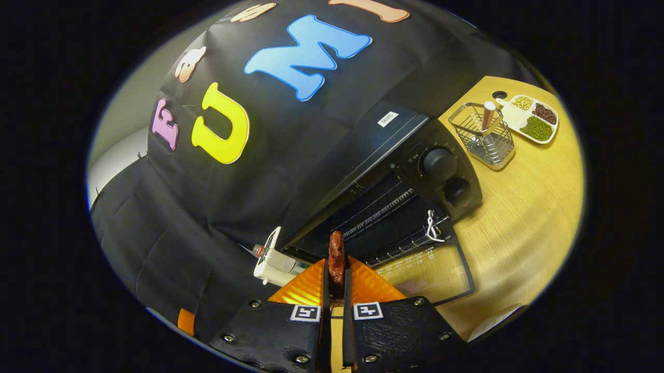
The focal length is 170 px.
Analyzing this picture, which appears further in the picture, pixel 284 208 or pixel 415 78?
pixel 284 208

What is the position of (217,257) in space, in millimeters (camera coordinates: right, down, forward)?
(-735, 480, 773)

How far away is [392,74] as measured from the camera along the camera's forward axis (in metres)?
0.341

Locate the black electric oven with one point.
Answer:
[394,171]

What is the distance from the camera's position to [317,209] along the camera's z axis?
216 millimetres

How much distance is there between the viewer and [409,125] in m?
0.148

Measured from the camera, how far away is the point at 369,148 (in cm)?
19.4

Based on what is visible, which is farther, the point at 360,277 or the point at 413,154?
the point at 413,154

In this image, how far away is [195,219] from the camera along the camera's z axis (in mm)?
758

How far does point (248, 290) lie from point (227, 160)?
0.954m

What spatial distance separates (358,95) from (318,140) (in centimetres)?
20.3

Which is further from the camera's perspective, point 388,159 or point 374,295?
point 388,159

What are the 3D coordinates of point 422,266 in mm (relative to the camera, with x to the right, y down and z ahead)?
(135, 133, 208)

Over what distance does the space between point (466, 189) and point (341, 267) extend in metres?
0.179

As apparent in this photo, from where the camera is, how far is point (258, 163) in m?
0.575

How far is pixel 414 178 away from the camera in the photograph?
16.8 cm

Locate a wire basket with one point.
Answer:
(483, 135)

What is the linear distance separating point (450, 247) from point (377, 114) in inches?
10.94

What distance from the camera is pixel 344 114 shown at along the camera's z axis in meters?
0.442
